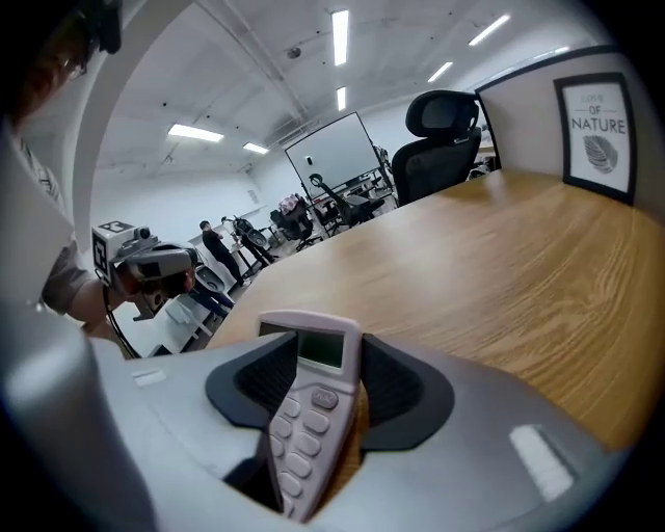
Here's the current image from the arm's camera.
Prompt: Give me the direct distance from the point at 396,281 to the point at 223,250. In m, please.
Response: 3.90 meters

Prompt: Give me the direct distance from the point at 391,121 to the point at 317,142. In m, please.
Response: 4.08 meters

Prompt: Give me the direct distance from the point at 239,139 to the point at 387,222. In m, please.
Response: 5.52 meters

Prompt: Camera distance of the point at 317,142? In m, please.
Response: 2.06 meters

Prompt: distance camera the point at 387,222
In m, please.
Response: 0.33 meters

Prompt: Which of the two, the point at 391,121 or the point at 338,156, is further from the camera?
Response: The point at 391,121

